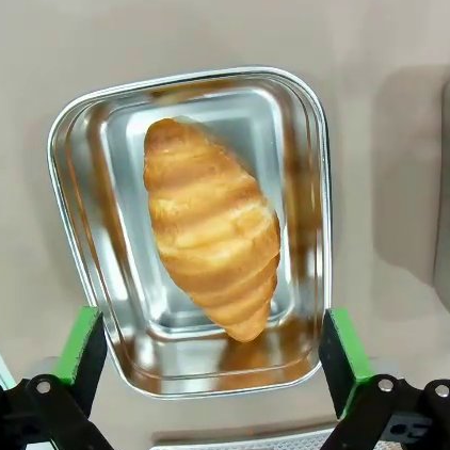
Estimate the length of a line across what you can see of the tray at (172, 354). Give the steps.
Real span ≈ 12.5 cm
Opposite edges: (73, 251), (330, 218)
Apparent span = sqrt((330 - 73)^2 + (251 - 218)^2) = 259 px
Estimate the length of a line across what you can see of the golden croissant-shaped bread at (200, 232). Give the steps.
Real span ≈ 6.2 cm
Opposite edges: (160, 256), (263, 196)
Apparent span = sqrt((263 - 160)^2 + (256 - 196)^2) = 119 px
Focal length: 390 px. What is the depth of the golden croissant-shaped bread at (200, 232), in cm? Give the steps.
Depth = focal length * real span / apparent span = 390 * 6.2 / 119 = 20.3 cm
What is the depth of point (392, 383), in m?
0.086
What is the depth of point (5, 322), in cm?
27.2
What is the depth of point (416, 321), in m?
0.271
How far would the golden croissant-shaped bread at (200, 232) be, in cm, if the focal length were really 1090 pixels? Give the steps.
Depth = focal length * real span / apparent span = 1090 * 6.2 / 119 = 56.8 cm
